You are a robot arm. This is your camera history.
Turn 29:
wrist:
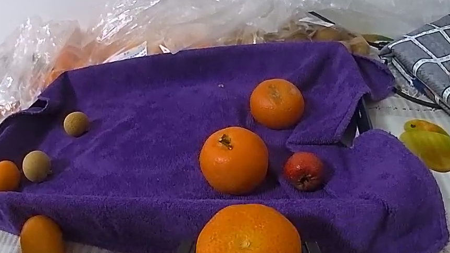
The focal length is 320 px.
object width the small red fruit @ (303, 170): 2.5 cm
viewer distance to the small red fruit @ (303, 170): 18.5 cm
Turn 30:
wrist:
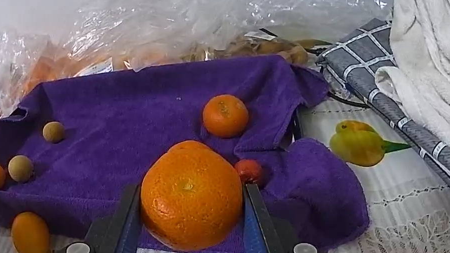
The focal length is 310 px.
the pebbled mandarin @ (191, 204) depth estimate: 10.2 cm
